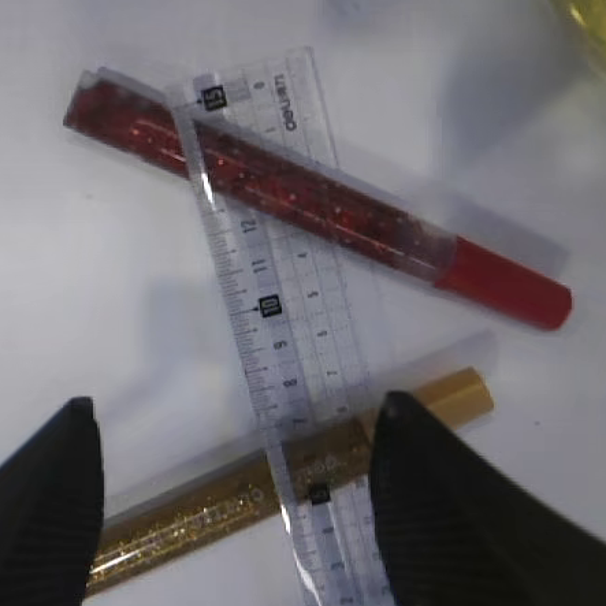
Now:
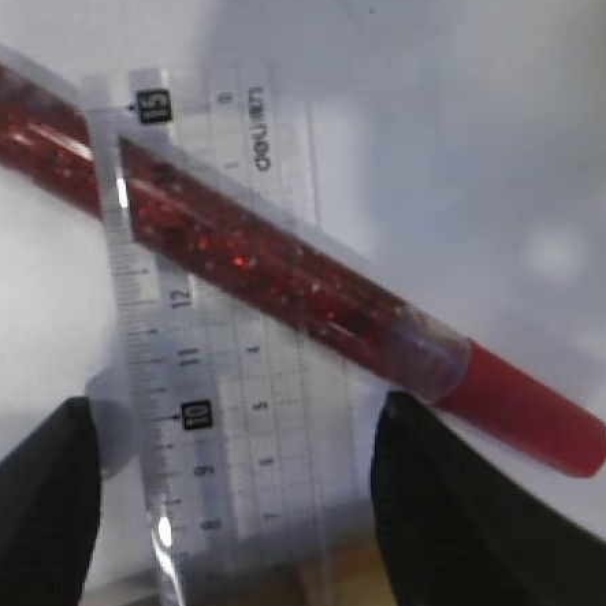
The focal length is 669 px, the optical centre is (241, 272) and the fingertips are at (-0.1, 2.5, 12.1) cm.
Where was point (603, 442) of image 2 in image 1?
[565, 299]
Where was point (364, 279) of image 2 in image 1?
[373, 200]
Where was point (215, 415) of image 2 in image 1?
[283, 304]
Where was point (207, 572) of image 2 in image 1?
[292, 418]
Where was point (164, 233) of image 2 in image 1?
[231, 183]
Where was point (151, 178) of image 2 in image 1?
[218, 147]
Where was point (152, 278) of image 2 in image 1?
[227, 214]
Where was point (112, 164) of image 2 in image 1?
[192, 141]
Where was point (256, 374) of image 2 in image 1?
[306, 272]
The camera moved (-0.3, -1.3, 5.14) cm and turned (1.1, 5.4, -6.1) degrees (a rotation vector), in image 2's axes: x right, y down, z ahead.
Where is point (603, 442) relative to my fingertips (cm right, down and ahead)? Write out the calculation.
Same point in image 1: (565, 299)
Lens distortion: small
Corrected for the turn = (565, 299) rotated by (-1.1, -5.4, 6.1) degrees = (486, 340)
Parallax in x = 486 - 603 = -117 px
Pixels from centre = 486 - 241 = 245 px
Depth = (focal length · move right - pixels from centre · move ahead) / parallax = (669 · (-0.3) - 245 · 5.14) / (-117) = (-200.7 - 1259.3) / (-117) = -1460 / (-117) = 12.5 cm
Right of the camera = (x - centre x) · depth / focal length = (603 - 241) · 12.5 / 669 = 6.8 cm
Down from the camera = (y - centre y) · depth / focal length = (442 - 272) · 12.5 / 669 = 3.2 cm
Offset = (right, down, depth) - fingertips = (6.8, 3.2, 12.5) - (-0.1, 2.5, 12.1) = (6.9, 0.7, 0.4) cm
Would closing now pinch that exact spot? no
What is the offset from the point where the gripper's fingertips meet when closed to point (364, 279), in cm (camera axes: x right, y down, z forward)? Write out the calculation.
Same point in image 1: (373, 200)
Lens distortion: small
Corrected for the turn = (373, 200) rotated by (-1.1, -5.4, 6.1) degrees = (315, 225)
Parallax in y = 225 - 279 = -54 px
Pixels from centre = 225 - 272 = -47 px
Depth = (focal length · move down - pixels from centre · move ahead) / parallax = (669 · (-1.3) - (-47) · 5.14) / (-54) = (-869.7 - (-241.58)) / (-54) = -628.12 / (-54) = 11.6 cm
Right of the camera = (x - centre x) · depth / focal length = (364 - 241) · 11.6 / 669 = 2.1 cm
Down from the camera = (y - centre y) · depth / focal length = (279 - 272) · 11.6 / 669 = 0.1 cm
Offset = (right, down, depth) - fingertips = (2.1, 0.1, 11.6) - (-0.1, 2.5, 12.1) = (2.2, -2.4, -0.5) cm
Would closing now pinch that exact spot? no
